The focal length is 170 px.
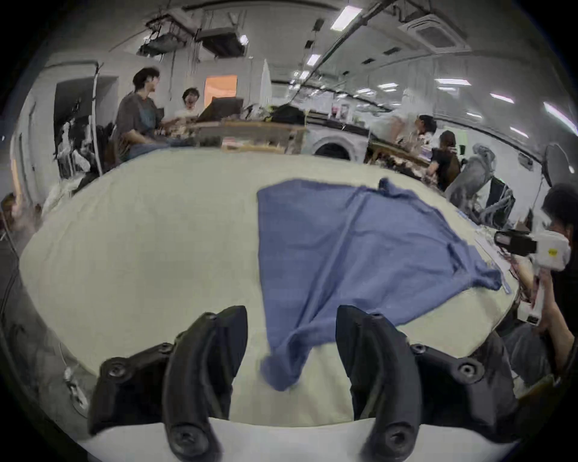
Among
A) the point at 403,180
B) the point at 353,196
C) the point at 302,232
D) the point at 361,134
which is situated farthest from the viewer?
the point at 361,134

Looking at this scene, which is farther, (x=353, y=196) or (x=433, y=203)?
(x=433, y=203)

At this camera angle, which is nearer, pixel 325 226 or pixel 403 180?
pixel 325 226

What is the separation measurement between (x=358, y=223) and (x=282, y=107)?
1191mm

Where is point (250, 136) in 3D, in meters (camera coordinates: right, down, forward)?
(-0.298, -0.734, 1.165)

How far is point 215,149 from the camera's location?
3.091 feet

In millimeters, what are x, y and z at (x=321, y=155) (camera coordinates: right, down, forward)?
(271, -650, 1353)

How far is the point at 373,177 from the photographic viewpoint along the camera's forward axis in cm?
80.7

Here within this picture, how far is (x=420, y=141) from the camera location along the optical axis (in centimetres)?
122.9

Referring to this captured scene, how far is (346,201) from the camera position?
423 millimetres

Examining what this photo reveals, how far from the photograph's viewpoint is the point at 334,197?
1.398ft

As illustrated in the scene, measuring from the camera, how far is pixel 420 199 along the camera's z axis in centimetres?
51.5

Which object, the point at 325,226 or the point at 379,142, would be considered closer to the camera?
the point at 325,226

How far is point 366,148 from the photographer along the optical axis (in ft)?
4.27

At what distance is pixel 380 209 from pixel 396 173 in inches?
40.16

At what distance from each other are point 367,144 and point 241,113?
3.544 ft

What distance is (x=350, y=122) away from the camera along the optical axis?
1.20 metres

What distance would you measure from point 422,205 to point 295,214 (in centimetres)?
48.6

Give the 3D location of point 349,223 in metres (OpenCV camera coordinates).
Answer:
(0.127, -0.016, 0.348)

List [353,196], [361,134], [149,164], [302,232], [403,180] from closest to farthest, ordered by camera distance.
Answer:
1. [302,232]
2. [353,196]
3. [149,164]
4. [403,180]
5. [361,134]

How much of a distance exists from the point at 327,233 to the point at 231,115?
4.531 ft

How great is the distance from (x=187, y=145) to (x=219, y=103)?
0.48 m

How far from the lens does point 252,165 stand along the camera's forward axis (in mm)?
654
